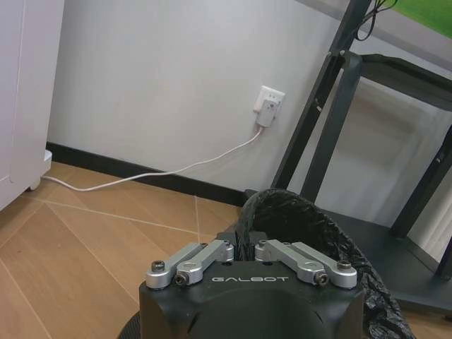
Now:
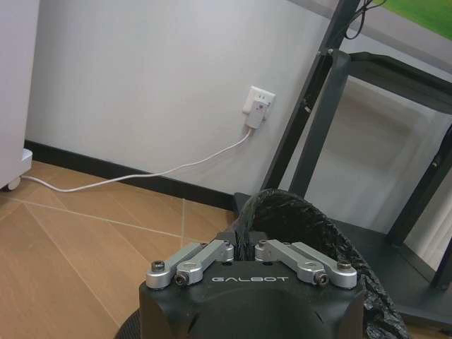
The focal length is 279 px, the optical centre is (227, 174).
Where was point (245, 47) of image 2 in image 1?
[257, 48]
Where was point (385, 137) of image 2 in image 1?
[390, 134]
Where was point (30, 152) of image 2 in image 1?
[50, 153]
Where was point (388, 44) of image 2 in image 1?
[394, 44]
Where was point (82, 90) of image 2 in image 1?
[97, 91]
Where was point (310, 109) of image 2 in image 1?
[321, 109]
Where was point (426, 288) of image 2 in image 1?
[430, 278]
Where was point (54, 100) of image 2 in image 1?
[69, 101]
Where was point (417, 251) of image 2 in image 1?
[420, 243]
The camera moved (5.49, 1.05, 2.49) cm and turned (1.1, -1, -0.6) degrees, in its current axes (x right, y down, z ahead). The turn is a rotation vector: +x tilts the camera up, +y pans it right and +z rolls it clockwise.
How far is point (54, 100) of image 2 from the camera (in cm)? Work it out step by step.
In image 1: (69, 101)
Lens distortion: small
Corrected for the turn = (69, 101) rotated by (-1.1, 1, 0.6) degrees = (77, 106)
Disparity in x = 77 − 54 = 23 px
Pixels from centre = 77 − 227 = -150 px
Depth = (focal length × move right − pixels from centre × move ahead) ÷ disparity = (279 × 5.49 − (-150) × 2.49) ÷ 23 = (1531.71 − (-373.5)) ÷ 23 = 1905.21 ÷ 23 = 82.8 cm
